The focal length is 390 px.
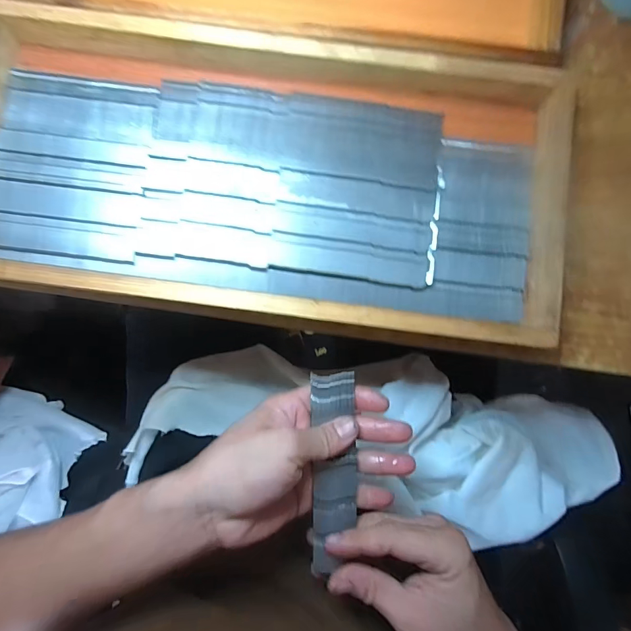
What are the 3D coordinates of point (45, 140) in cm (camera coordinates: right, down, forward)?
(-20.7, -13.4, 28.4)

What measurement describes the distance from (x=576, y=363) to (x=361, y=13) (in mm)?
322

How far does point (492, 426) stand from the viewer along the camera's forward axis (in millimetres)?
411

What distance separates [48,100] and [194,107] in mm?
113

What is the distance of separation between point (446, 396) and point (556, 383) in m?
0.84

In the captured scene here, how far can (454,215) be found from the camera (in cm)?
30.2

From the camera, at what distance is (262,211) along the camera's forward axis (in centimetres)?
28.9

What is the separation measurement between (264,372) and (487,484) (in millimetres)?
269

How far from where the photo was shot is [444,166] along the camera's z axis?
0.994 ft

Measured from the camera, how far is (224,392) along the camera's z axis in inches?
18.81

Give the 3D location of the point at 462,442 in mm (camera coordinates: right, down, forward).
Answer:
(149, 130, 416)

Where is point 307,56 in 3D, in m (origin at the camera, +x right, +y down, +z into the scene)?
(-0.006, -0.188, 0.279)

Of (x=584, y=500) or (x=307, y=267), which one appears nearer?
(x=307, y=267)

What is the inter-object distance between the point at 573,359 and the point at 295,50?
0.31 meters

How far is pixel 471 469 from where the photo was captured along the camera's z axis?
405 mm

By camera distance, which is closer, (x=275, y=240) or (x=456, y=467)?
(x=275, y=240)

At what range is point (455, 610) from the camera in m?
0.27

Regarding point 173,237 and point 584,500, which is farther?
point 584,500

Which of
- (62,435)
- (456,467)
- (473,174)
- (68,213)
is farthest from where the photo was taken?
(62,435)

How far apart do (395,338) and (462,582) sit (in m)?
0.17

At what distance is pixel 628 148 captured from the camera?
32.3cm

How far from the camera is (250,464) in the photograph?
242mm

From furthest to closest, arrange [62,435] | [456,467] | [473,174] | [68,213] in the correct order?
[62,435]
[456,467]
[473,174]
[68,213]
